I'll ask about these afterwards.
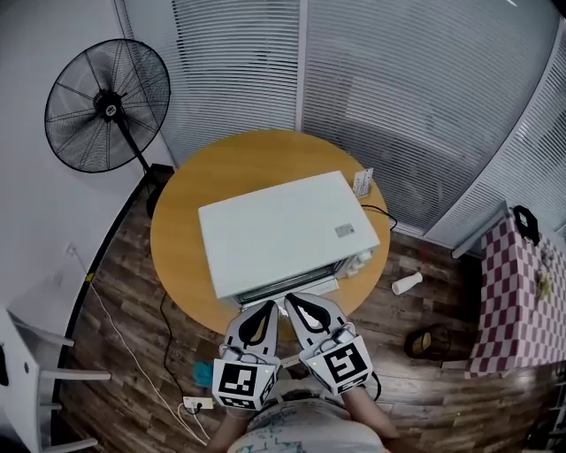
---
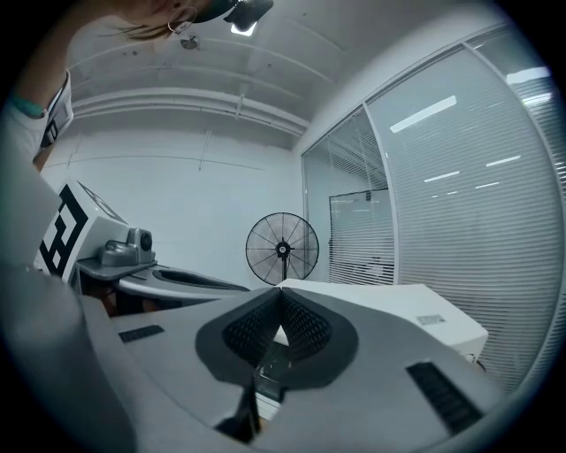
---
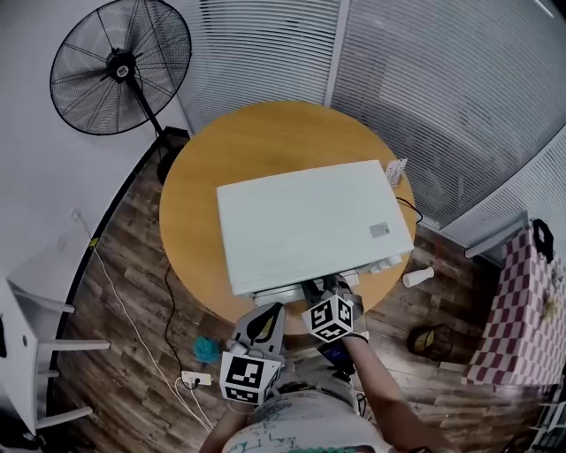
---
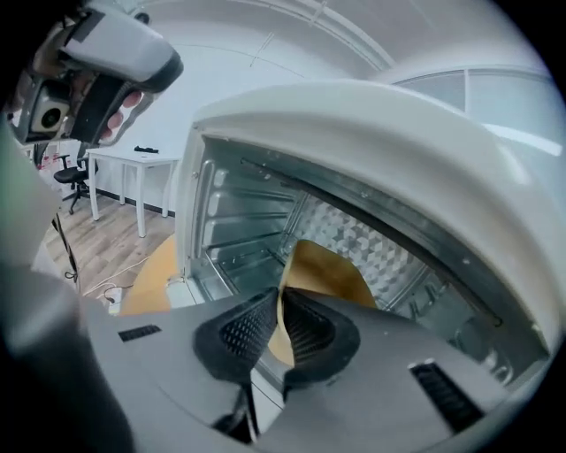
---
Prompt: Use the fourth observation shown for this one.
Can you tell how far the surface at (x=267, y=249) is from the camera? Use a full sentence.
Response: The photo places the surface at (x=267, y=249) at a depth of 0.32 m.

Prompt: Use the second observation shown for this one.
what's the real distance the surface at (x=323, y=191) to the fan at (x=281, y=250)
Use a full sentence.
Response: Measured in 3D, the distance from the surface at (x=323, y=191) to the fan at (x=281, y=250) is 0.81 m.

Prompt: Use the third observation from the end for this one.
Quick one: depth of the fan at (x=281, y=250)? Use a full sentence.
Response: The distance from the camera to the fan at (x=281, y=250) comes out to 1.41 m.

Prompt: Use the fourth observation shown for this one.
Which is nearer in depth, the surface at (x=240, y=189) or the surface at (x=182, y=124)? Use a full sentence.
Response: Looking at the surface at (x=240, y=189) and the surface at (x=182, y=124), what sits nearer the lens is the surface at (x=240, y=189).

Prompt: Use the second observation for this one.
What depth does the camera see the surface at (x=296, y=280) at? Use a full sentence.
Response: The surface at (x=296, y=280) appears at a camera distance of 0.40 m.

